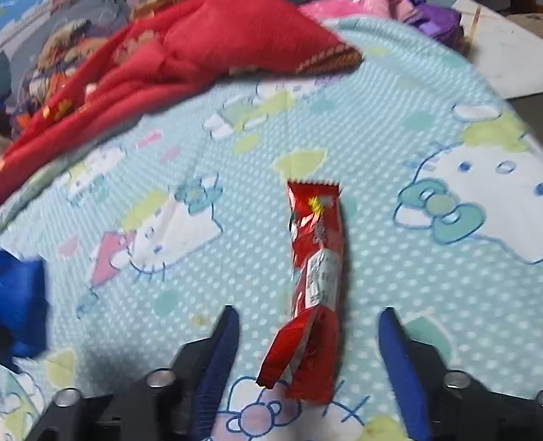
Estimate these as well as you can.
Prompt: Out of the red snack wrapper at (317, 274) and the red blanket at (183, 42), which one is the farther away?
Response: The red blanket.

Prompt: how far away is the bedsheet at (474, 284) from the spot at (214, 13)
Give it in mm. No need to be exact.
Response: 332 millimetres.

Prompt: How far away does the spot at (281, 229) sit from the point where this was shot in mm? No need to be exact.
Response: 179 millimetres.

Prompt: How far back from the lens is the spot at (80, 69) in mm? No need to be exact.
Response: 442 millimetres.

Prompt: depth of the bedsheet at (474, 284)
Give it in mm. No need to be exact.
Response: 118 millimetres.

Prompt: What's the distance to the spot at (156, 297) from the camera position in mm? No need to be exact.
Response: 182 millimetres.

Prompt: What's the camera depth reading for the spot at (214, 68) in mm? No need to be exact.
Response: 316 millimetres.

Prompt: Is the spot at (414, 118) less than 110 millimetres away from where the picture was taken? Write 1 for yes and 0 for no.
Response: 0

